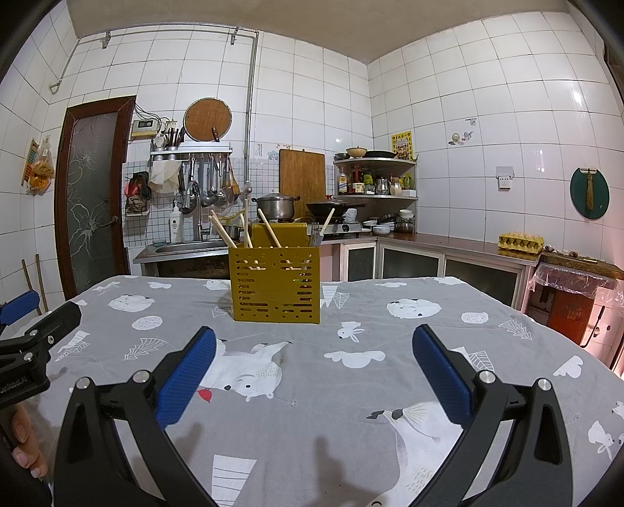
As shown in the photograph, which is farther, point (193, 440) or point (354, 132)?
point (354, 132)

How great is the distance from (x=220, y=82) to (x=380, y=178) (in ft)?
5.235

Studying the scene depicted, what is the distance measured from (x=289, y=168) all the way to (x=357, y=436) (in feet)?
6.146

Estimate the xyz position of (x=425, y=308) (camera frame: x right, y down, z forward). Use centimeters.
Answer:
(21.6, 10.0, 42.0)

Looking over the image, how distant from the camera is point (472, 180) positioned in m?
1.411

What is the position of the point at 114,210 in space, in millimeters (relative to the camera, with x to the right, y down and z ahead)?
(-1370, -318, 1214)

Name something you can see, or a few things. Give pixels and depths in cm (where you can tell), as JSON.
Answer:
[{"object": "egg carton", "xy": [521, 240]}, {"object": "fork", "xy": [315, 235], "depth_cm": 48.6}, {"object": "yellow slotted utensil holder", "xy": [275, 285], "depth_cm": 38.1}]

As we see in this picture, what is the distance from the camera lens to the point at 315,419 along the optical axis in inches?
7.13

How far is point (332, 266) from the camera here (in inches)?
60.89

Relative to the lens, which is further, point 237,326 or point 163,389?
point 237,326

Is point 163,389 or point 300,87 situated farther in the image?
point 300,87

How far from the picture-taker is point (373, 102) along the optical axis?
2.118m

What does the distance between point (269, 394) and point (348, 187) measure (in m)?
1.990

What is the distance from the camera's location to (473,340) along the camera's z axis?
286 mm

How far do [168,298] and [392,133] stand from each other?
227.1cm

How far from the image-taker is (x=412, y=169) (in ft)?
6.154

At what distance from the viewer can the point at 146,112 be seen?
1.179 meters

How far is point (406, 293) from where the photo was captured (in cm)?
49.7
